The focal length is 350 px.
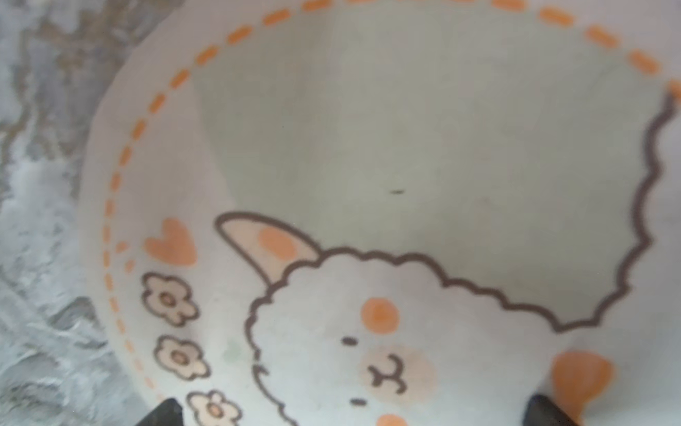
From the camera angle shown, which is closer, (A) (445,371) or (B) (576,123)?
(B) (576,123)

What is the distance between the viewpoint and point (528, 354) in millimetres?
84

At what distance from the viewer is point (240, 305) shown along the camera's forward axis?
9.8 cm

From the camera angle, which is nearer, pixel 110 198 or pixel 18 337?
pixel 110 198

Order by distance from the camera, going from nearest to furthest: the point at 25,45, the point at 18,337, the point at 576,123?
the point at 576,123 → the point at 25,45 → the point at 18,337

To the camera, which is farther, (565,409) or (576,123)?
(565,409)

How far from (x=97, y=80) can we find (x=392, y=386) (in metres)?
0.10

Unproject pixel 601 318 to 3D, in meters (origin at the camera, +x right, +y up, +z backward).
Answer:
(0.060, -0.023, -0.076)

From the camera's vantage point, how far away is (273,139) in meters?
0.07

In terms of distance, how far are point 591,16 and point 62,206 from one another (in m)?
0.13

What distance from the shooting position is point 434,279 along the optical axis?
81 millimetres

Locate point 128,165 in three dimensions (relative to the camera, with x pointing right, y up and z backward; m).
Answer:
(-0.051, 0.011, -0.087)

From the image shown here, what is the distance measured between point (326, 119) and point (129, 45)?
44 millimetres

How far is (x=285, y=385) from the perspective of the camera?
0.11m

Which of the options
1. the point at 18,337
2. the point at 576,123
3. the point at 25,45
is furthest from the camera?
the point at 18,337

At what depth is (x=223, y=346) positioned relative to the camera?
0.351 ft

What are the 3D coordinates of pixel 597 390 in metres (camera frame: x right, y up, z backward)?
(0.066, -0.042, -0.084)

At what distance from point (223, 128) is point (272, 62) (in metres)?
0.02

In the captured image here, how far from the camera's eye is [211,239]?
90 millimetres

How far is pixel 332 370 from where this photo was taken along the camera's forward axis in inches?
3.98

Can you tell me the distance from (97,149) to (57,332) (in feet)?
0.24

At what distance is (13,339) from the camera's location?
12.9cm

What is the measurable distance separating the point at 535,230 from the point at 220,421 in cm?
12.0
